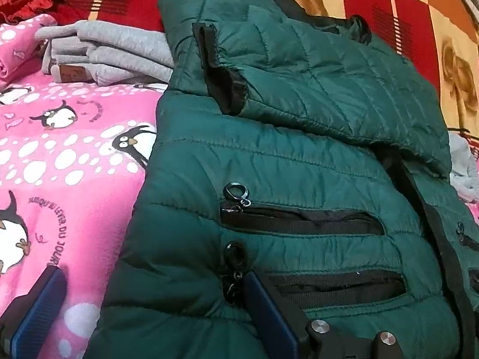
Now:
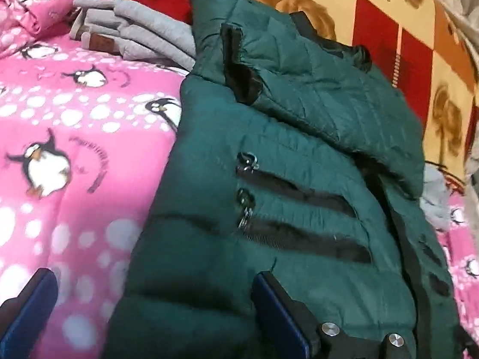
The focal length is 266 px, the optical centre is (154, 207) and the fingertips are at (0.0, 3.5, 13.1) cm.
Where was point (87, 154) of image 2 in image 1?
[47, 217]
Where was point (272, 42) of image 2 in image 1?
[254, 32]
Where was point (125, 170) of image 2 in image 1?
[85, 234]
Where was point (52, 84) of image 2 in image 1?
[20, 132]
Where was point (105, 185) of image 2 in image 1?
[62, 256]
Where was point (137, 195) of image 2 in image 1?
[96, 265]
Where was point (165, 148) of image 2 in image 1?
[130, 197]
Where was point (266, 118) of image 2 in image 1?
[258, 126]
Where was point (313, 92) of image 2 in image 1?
[312, 81]
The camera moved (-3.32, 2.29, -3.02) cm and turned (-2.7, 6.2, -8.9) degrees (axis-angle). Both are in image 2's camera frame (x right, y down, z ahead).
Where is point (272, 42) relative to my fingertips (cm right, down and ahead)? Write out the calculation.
In image 1: (254, 32)
Lens distortion: too large to triangulate
Estimated depth ≈ 22.6 cm
Right of the camera ≈ 12.9 cm
Down from the camera ≈ -17.9 cm
Offset = (right, down, depth) - fingertips = (12.9, -17.9, 22.6) - (0.0, 3.5, 13.1) = (12.9, -21.4, 9.5) cm
Is that point where the fingertips would close? no
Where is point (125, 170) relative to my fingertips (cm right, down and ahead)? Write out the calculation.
In image 1: (85, 234)
Lens distortion: small
With the camera's turn undone = (85, 234) rotated by (2.7, -6.2, 8.9) degrees = (51, 209)
Shift in x = 51 - 125 = -74 px
Pixels from centre = 51 - 154 = -103 px
Depth = (focal length * move right - pixels from centre * move ahead) / shift = (266 * (-3.32) - (-103) * (-3.02)) / (-74) = (-883.12 - 311.06) / (-74) = -1194.18 / (-74) = 16.1 cm
Right of the camera = (x - centre x) * depth / focal length = (125 - 154) * 16.1 / 266 = -1.8 cm
Down from the camera = (y - centre y) * depth / focal length = (170 - 207) * 16.1 / 266 = -2.2 cm
Offset = (right, down, depth) - fingertips = (-1.8, -2.2, 16.1) - (0.0, 3.5, 13.1) = (-1.8, -5.7, 3.0) cm
Is that point where the fingertips would close? no
